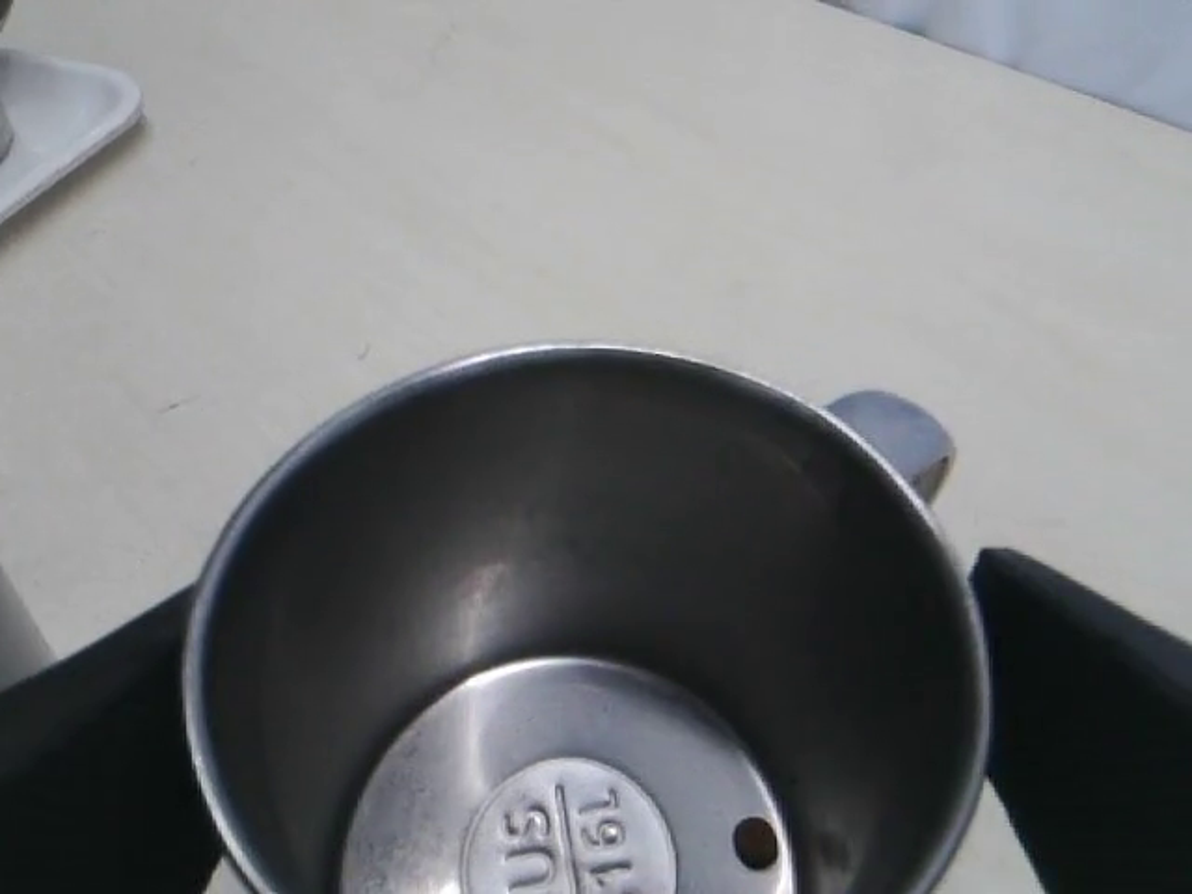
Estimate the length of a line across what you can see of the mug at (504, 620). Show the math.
True size ~ 8.1 cm
Edge pixels: (190, 620), (976, 620)
Size in pixels = 976 - 190 = 786 px
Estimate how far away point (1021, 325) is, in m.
0.27
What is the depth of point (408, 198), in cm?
30.1
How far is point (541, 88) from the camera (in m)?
0.37
